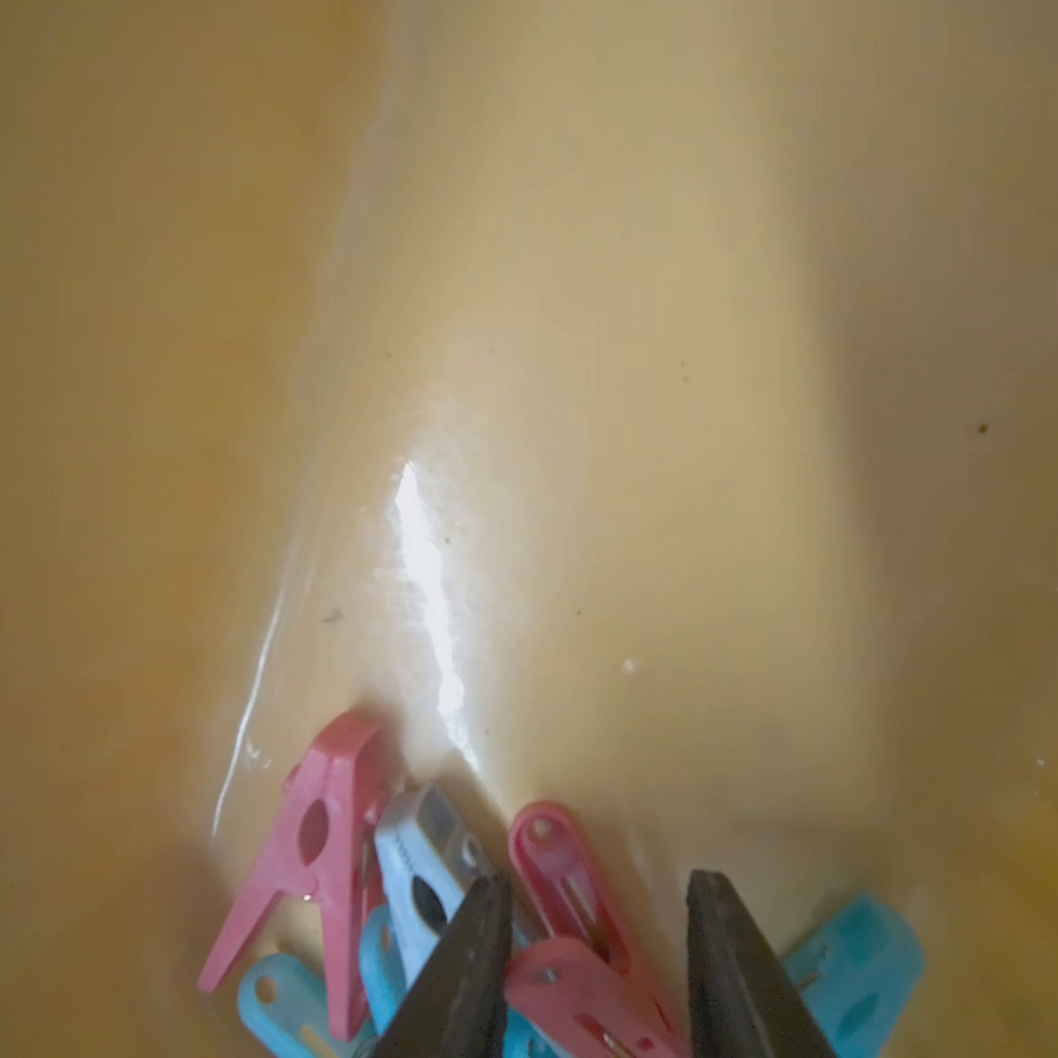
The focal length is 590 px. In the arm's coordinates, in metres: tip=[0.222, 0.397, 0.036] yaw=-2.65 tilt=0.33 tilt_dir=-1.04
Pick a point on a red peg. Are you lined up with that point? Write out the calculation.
Red peg: at (584, 993)
Spot straight below the gripper: (603, 851)
Error right in the picture ≈ -0.003 m
Error up in the picture ≈ -0.013 m
Picture right, in the arm's axes = (cos(yaw), sin(yaw)) = (cos(-2.65), sin(-2.65)) = (-0.882, -0.472)
Picture up, in the arm's axes = (-sin(yaw), cos(yaw)) = (0.472, -0.882)
Move = error right × picture right + error up × picture up = -0.003 × (-0.882, -0.472) + (-0.013) × (0.472, -0.882) = (-0.003, 0.013) m
New position = tip + move = (0.222, 0.397) + (-0.003, 0.013) = (0.219, 0.410) m
Length of the move = √((-0.003)² + 0.013²) = 0.013 m
Lined up (within 0.02 m)? 0.013 < 0.02, so yes
